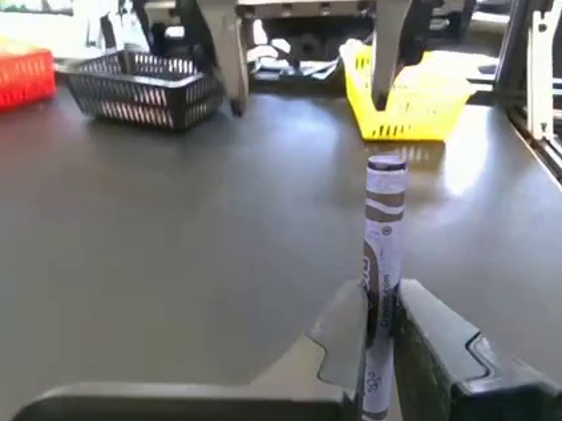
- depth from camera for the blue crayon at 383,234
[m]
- 0.091 m
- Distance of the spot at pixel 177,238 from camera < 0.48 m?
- yes
